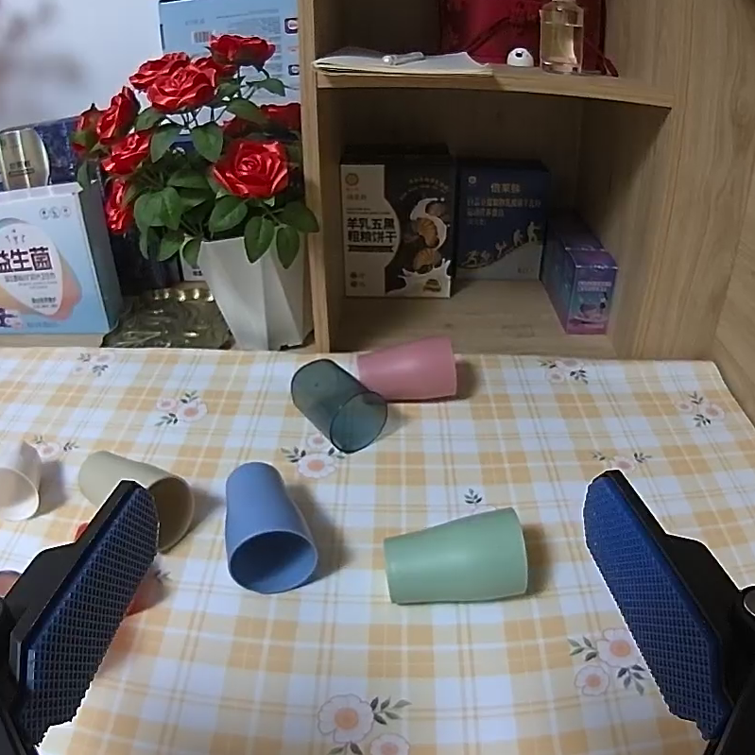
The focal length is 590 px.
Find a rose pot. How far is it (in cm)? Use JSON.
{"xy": [262, 300], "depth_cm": 75.4}
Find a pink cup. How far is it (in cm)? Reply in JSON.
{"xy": [420, 368], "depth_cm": 64.4}
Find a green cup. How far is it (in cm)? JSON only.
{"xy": [471, 557], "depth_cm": 40.7}
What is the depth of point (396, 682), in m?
0.373
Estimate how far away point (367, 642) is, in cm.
40.5
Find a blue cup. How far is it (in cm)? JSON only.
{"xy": [272, 553], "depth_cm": 47.1}
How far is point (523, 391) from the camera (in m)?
0.689
